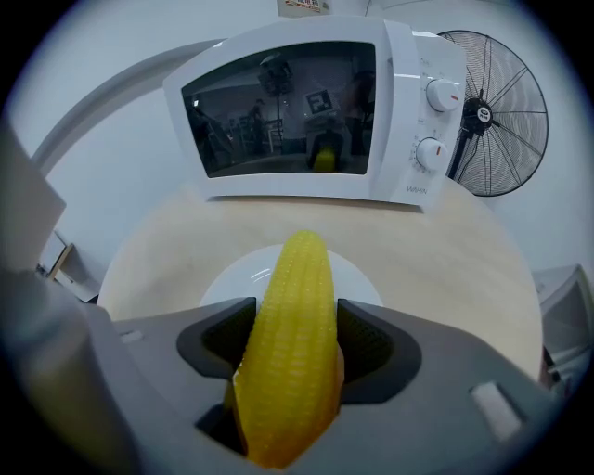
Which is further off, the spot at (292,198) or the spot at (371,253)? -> the spot at (292,198)
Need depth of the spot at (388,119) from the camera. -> about 11.3 centimeters
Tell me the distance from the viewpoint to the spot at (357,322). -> about 6.3 centimeters
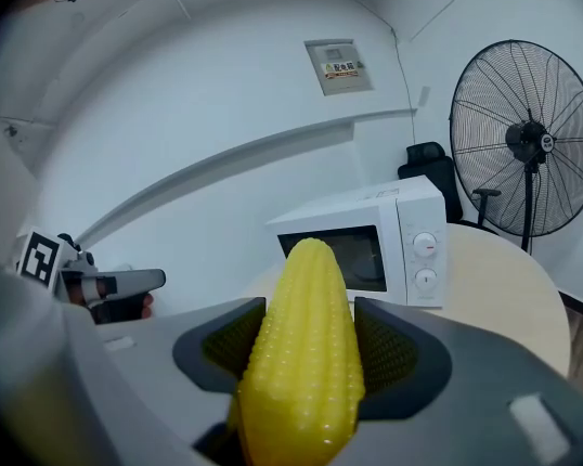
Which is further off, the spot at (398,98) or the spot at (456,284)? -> the spot at (398,98)
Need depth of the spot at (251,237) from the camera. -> about 135.5 centimeters
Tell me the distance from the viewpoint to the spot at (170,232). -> about 133.3 centimeters
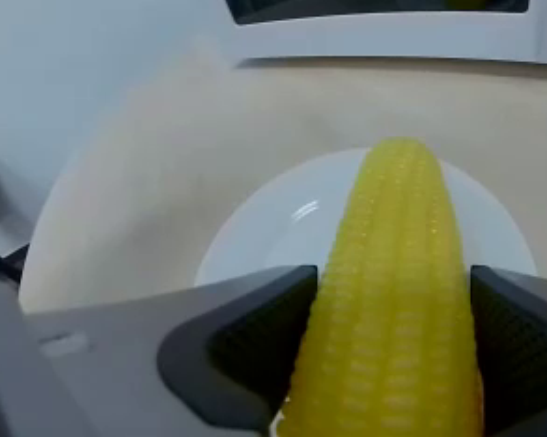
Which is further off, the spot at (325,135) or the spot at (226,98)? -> the spot at (226,98)
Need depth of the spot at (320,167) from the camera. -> about 16.9 centimeters
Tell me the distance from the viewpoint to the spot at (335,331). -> about 8.3 centimeters
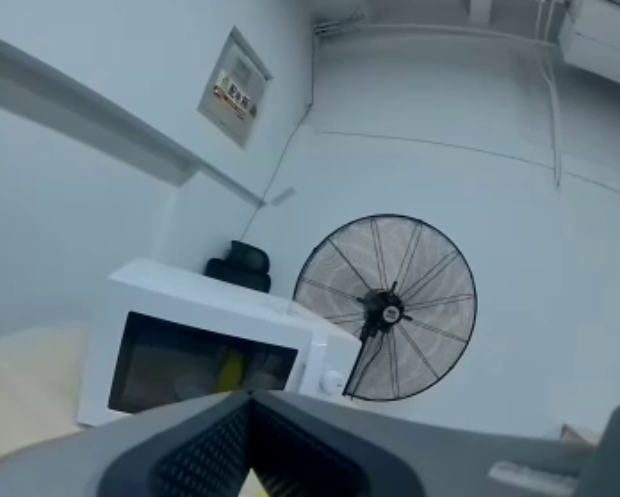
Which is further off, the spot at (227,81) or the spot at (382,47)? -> the spot at (382,47)
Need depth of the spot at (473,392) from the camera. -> about 134.9 centimeters
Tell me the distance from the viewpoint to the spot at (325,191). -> about 184.2 centimeters
